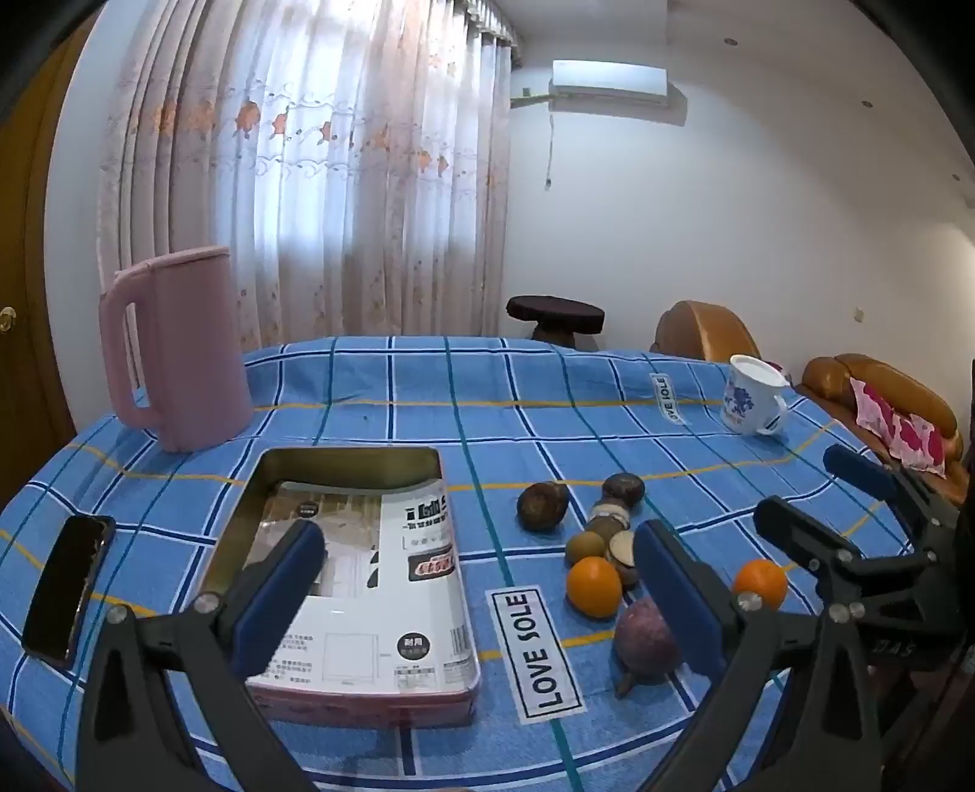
Operator: In this image, is the dark brown fruit near (x=543, y=504) narrower than 25 mm?
Robot: No.
Operator: Estimate depth: the dark brown fruit near (x=543, y=504). Report lengths in millimetres.
Robot: 278 mm.
